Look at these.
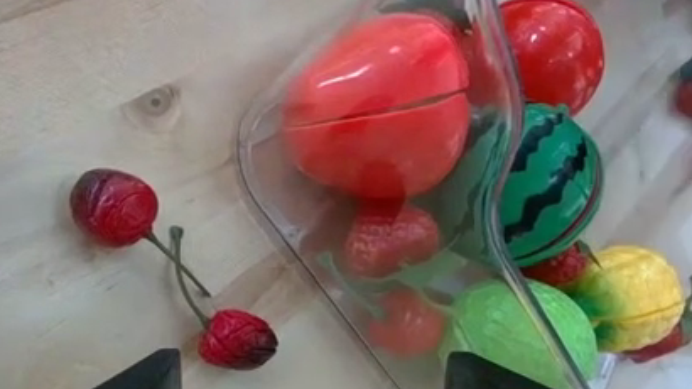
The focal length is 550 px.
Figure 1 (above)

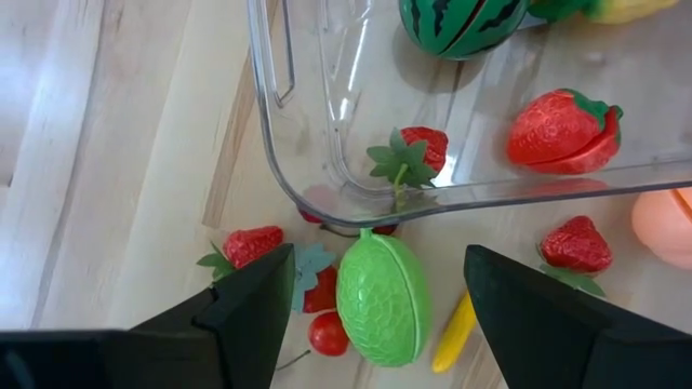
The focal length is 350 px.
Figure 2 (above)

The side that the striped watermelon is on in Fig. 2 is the right.
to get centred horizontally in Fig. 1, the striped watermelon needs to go left.
